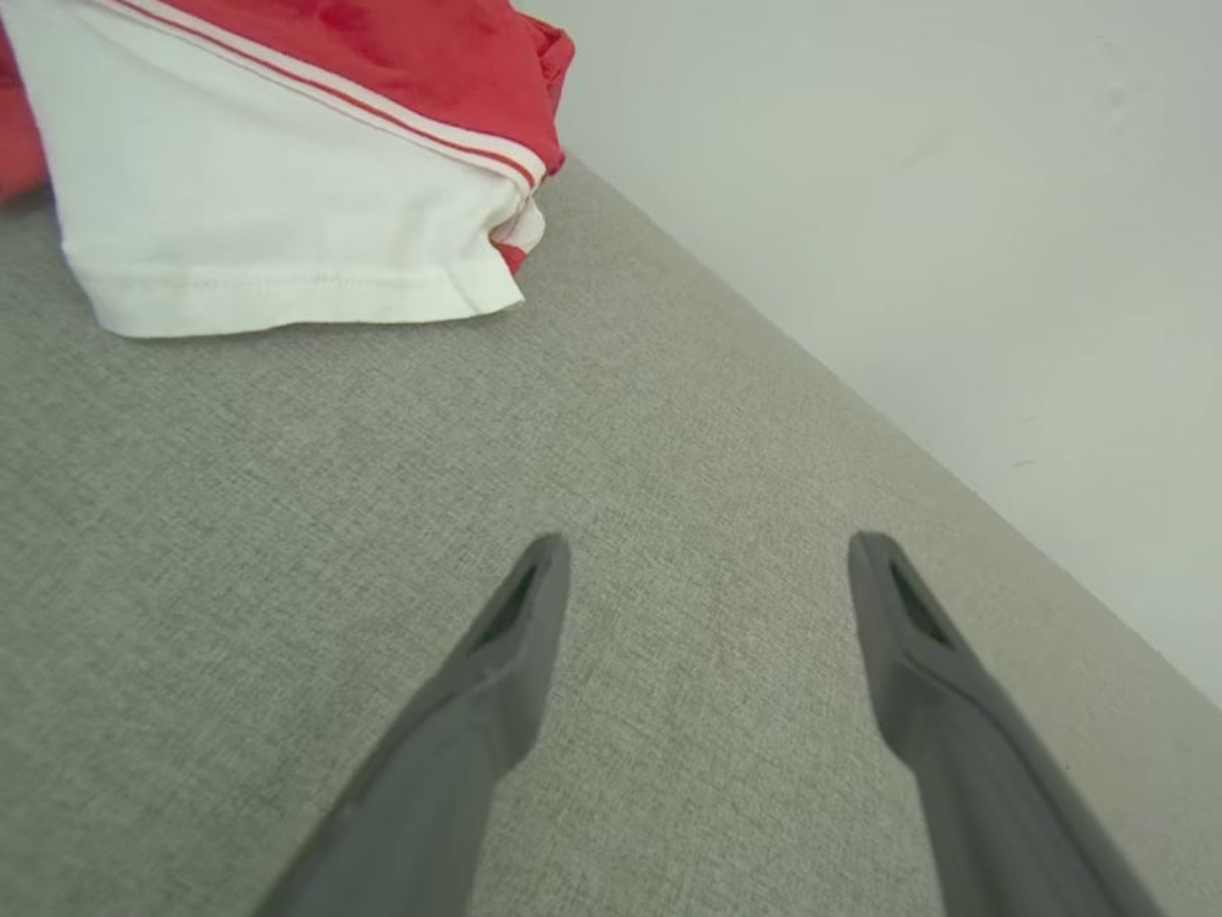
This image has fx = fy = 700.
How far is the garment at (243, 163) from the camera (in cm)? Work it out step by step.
True size ≈ 14.1 cm
Edges: (49, 163), (559, 163)
Size in pixels = 559 − 49 = 510 px
Depth = focal length × true size ÷ size in pixels = 700 × 14.1 ÷ 510 = 19.4 cm
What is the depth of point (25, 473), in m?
0.137
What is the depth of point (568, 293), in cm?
28.0
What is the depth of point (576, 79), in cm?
53.5
